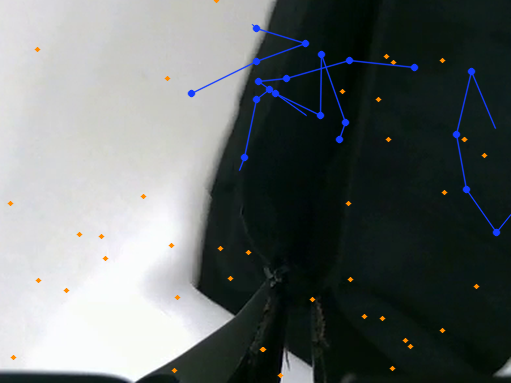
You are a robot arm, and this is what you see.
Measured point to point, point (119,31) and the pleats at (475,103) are 212 mm apart.
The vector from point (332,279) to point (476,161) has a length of 112 mm.
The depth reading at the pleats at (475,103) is 297 mm.
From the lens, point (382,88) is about 295 mm away.
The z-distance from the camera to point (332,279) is 289 mm.
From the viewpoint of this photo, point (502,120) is 297 mm away.
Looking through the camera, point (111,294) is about 299 mm away.
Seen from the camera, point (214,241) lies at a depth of 298 mm.
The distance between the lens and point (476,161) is 296 mm.
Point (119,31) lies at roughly 311 mm from the camera.
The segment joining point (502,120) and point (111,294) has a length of 251 mm.
